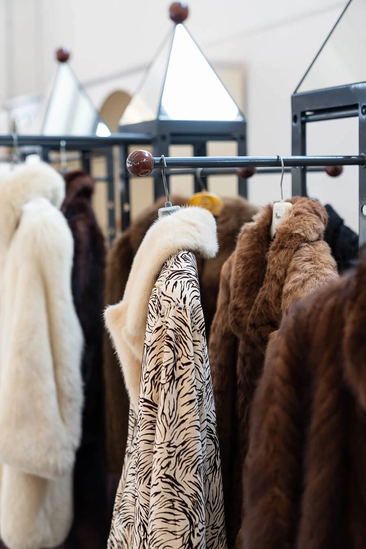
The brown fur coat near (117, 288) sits 6.0 ft from the camera.
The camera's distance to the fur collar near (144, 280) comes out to 4.5 ft.
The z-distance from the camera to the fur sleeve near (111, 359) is 6.2 ft.
